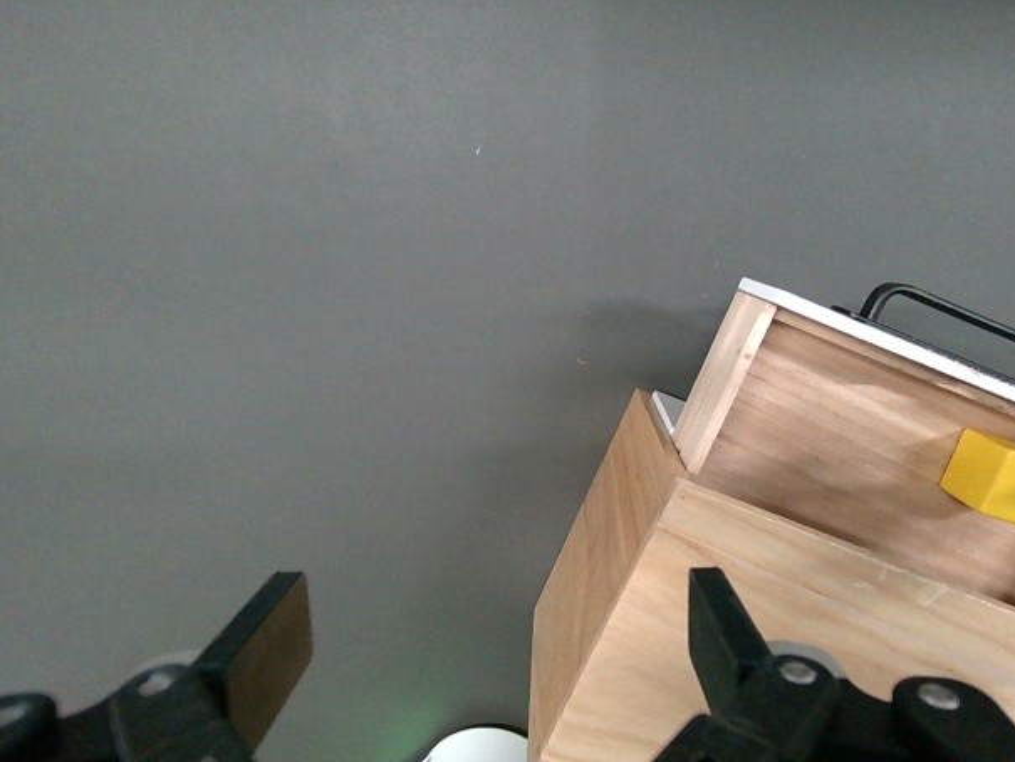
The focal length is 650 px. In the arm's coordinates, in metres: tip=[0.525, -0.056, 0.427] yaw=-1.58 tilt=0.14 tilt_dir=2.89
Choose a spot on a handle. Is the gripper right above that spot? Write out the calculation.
Handle: pixel (878, 299)
Spot straight below the gripper: (546, 327)
Offset right in the image ≈ 0.226 m
Offset up in the image ≈ 0.040 m
Image right, in the arm's axes = (cos(yaw), sin(yaw)) = (cos(-1.58), sin(-1.58)) = (-0.009, -1.000)
Image up, in the arm's axes = (-sin(yaw), cos(yaw)) = (1.000, -0.009)
Move = offset right × image right + offset up × image up = 0.226 × (-0.009, -1.000) + 0.040 × (1.000, -0.009) = (0.038, -0.226) m
Goal = tip + move = (0.525, -0.056) + (0.038, -0.226) = (0.563, -0.282) m
Distance to move = √(0.038² + (-0.226)²) = 0.229 m
Lined up (within 0.02 m)? 0.229 ≥ 0.02, so no
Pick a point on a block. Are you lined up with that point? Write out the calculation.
Block: pixel (1009, 480)
Spot straight below the gripper: (546, 327)
Offset right in the image ≈ 0.317 m
Offset up in the image ≈ -0.083 m
Image right, in the arm's axes = (cos(yaw), sin(yaw)) = (cos(-1.58), sin(-1.58)) = (-0.009, -1.000)
Image up, in the arm's axes = (-sin(yaw), cos(yaw)) = (1.000, -0.009)
Move = offset right × image right + offset up × image up = 0.317 × (-0.009, -1.000) + (-0.083) × (1.000, -0.009) = (-0.086, -0.316) m
Goal = tip + move = (0.525, -0.056) + (-0.086, -0.316) = (0.439, -0.372) m
Distance to move = √((-0.086)² + (-0.316)²) = 0.327 m
Lined up (within 0.02 m)? 0.327 ≥ 0.02, so no
